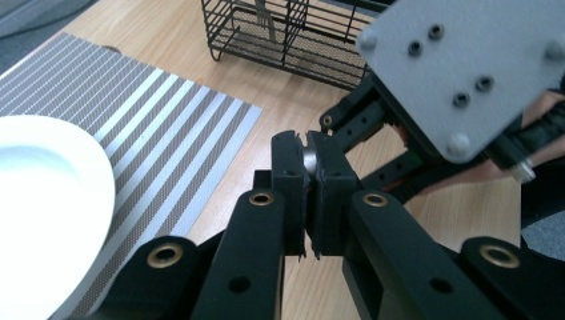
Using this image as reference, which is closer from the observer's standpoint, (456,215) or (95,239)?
(95,239)

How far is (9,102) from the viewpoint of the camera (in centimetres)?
32.8

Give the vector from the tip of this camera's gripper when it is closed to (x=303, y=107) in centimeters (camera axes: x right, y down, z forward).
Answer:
(1.5, -6.5, 23.3)

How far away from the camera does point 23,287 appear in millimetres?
229

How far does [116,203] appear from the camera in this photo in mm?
277

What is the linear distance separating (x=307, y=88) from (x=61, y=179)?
0.28 metres

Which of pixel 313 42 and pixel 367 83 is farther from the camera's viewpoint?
pixel 313 42

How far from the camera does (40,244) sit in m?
0.25

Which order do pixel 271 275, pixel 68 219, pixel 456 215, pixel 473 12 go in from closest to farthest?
pixel 271 275 → pixel 473 12 → pixel 68 219 → pixel 456 215

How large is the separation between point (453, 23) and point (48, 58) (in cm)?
44.9

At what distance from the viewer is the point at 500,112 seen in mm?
100

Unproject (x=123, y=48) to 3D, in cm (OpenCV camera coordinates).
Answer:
(-20.9, -14.6, 37.6)

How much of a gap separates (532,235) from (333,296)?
1.14m

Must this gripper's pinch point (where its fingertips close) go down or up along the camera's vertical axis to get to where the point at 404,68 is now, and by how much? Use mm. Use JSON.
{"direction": "up", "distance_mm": 37}

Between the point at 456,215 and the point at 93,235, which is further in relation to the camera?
the point at 456,215

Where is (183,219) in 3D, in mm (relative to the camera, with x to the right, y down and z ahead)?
(-94, 56, 272)

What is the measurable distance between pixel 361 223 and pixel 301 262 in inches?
8.06

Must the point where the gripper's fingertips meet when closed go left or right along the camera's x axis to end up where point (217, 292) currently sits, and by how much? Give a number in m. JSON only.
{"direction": "left", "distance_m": 0.021}

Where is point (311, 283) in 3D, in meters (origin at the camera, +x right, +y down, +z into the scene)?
(0.025, 0.107, 0.252)

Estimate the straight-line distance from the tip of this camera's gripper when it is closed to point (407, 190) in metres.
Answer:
0.07

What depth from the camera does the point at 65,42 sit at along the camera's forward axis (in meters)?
0.38

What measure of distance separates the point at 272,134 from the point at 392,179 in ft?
0.63

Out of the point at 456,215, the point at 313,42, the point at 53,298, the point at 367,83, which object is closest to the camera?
the point at 367,83

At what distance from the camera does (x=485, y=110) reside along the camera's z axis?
10.2 cm

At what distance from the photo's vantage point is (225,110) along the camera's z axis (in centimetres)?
33.7

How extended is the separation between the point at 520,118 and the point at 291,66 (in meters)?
0.28

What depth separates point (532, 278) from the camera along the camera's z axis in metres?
0.05
